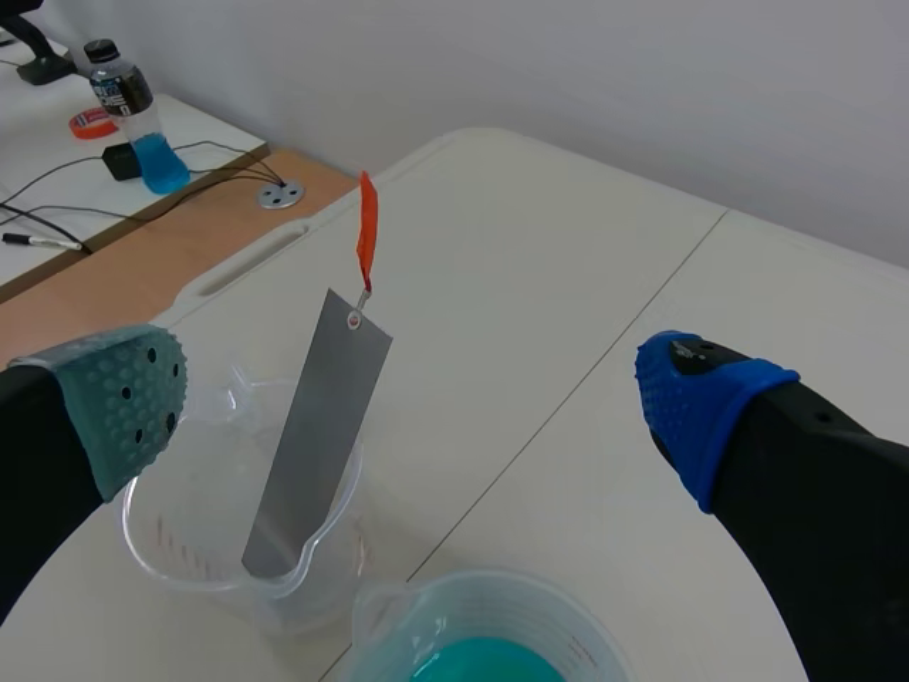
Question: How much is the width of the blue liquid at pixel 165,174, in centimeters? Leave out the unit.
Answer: 5.8

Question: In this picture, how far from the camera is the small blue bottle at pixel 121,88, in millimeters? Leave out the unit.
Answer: 773

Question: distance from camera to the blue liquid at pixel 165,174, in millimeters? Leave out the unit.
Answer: 893

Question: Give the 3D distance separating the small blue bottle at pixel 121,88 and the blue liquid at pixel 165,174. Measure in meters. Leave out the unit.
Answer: 0.147

